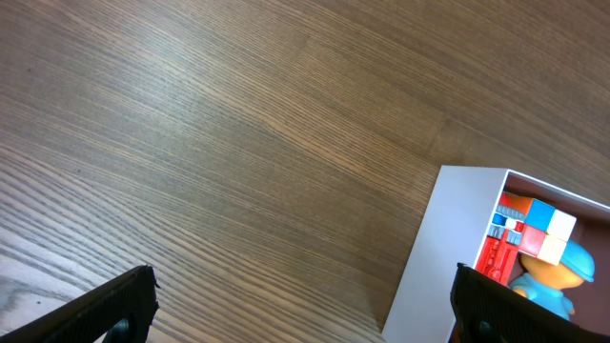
### Robot self-check: advance 10 inches in gripper direction; still short of the toy seen at (x=538, y=285)?
A. Yes
B. No
B.

### From the fingertips, how far forward (along the gripper axis) is the blue hat seen at (x=577, y=260)?
A. 9.5 inches
B. 14.5 inches
C. 6.1 inches
C.

### Say the move that gets the fingers lined up with the toy seen at (x=538, y=285).
A. 9.3 inches to the right, then 6.6 inches down
B. 9.3 inches to the left, then 6.6 inches down
C. 9.3 inches to the right, then 6.6 inches up
D. 9.3 inches to the left, then 6.6 inches up
A.

